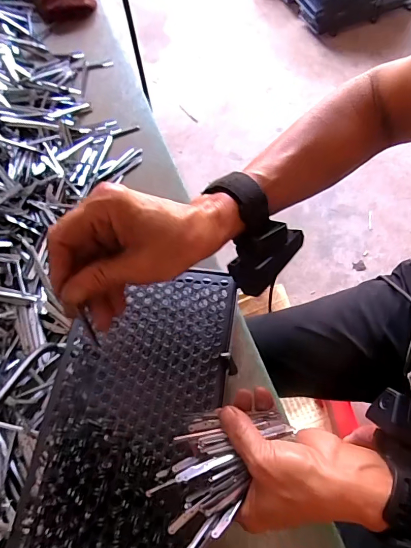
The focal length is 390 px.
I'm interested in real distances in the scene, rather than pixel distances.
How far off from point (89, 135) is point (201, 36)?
4.040 feet

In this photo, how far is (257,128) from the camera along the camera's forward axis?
1330mm

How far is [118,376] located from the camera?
1.189 ft

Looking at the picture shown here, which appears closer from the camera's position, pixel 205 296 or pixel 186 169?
pixel 205 296

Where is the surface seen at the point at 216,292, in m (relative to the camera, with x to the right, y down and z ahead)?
(0.015, 0.019, 0.386)

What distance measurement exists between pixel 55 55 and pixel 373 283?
59.6 cm

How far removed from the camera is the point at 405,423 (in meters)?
0.25

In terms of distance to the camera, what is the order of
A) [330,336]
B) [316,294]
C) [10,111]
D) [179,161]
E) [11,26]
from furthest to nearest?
[179,161]
[316,294]
[11,26]
[10,111]
[330,336]

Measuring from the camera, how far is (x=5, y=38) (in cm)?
64.7

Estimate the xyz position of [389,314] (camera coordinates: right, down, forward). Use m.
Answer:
(0.235, 0.052, 0.454)

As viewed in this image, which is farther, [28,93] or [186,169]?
[186,169]

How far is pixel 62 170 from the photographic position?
0.53m

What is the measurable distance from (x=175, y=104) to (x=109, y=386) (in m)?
1.20

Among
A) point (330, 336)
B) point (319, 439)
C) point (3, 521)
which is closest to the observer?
point (319, 439)

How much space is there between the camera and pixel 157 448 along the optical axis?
33.6 centimetres

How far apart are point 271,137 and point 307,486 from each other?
1.26 meters

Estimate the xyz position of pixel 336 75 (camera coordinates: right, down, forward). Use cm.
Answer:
(51.7, -76.4, 143.8)

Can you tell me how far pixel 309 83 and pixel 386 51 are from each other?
0.39 m

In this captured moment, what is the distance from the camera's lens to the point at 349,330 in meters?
0.47

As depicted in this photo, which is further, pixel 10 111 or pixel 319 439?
pixel 10 111

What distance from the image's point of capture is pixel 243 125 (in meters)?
1.33

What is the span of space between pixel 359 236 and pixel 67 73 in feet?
2.76

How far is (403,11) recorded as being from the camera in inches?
59.01
